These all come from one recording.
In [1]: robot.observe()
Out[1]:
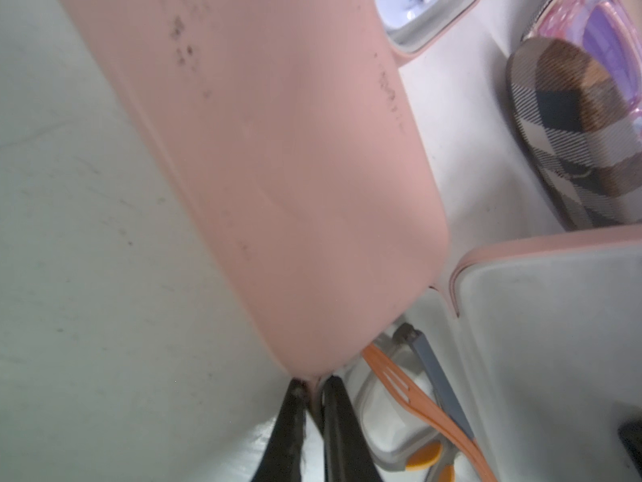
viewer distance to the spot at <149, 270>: 7.6 cm
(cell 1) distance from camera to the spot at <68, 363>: 7.0 cm
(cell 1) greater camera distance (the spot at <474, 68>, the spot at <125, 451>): the spot at <474, 68>
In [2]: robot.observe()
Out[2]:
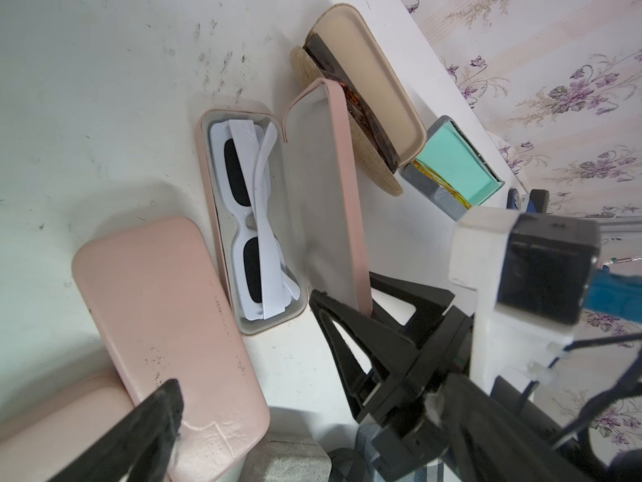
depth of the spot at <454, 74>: 45.2 cm
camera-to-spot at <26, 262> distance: 15.2 cm
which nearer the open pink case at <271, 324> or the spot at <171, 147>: the spot at <171, 147>
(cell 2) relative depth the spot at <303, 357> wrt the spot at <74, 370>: 9.1 cm
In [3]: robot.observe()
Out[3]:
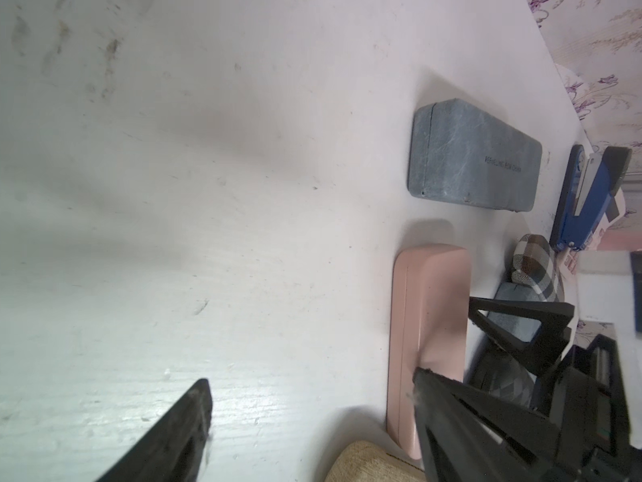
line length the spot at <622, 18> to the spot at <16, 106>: 54.8 cm
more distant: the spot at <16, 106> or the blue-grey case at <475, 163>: the blue-grey case at <475, 163>
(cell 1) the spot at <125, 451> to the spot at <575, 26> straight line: 24.0 cm
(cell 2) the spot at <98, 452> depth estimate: 6.4 cm
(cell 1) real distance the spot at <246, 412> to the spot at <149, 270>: 5.4 cm
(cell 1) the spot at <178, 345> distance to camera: 8.1 cm
